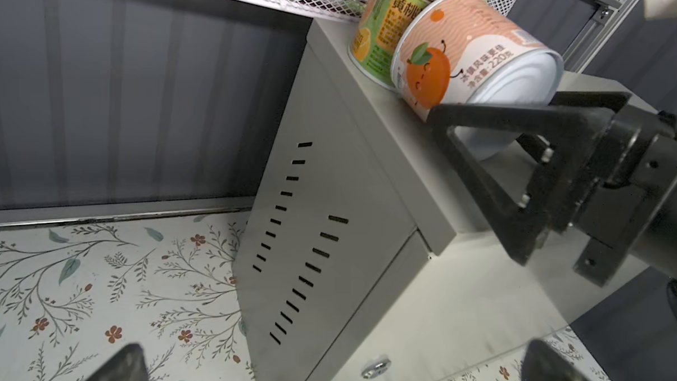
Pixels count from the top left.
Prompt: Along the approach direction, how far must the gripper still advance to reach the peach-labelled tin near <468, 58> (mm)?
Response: 139

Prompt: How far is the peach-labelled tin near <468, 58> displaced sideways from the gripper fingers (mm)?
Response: right: 75

